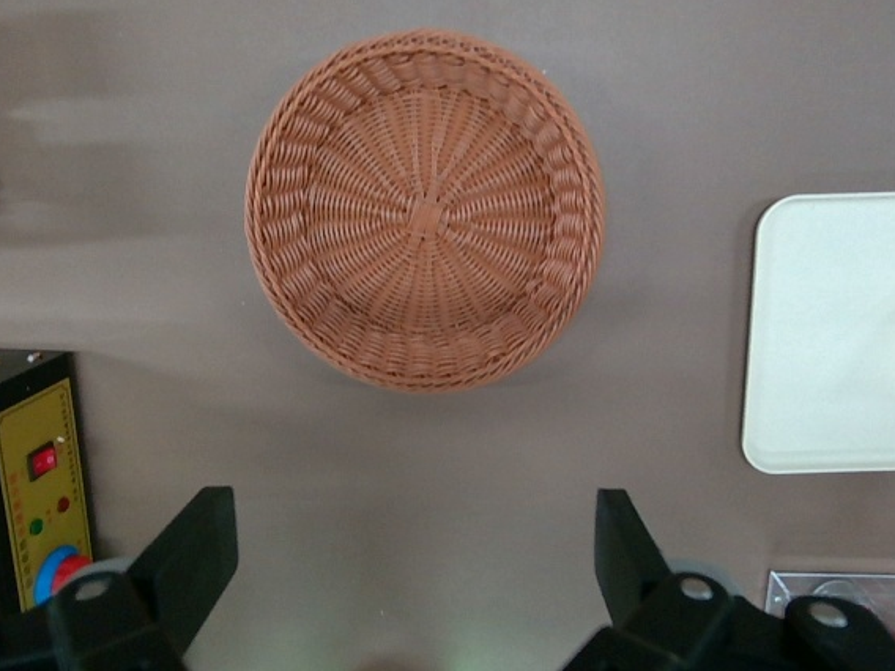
(1) How far away does the round reddish-brown basket @ x=424, y=210 sit from the point where this was shot (m)?
Solution: 0.538
(2) Is the gripper's aim off the round reddish-brown basket @ x=424, y=210 by no more than 0.03 metres? Yes or no?
Solution: no
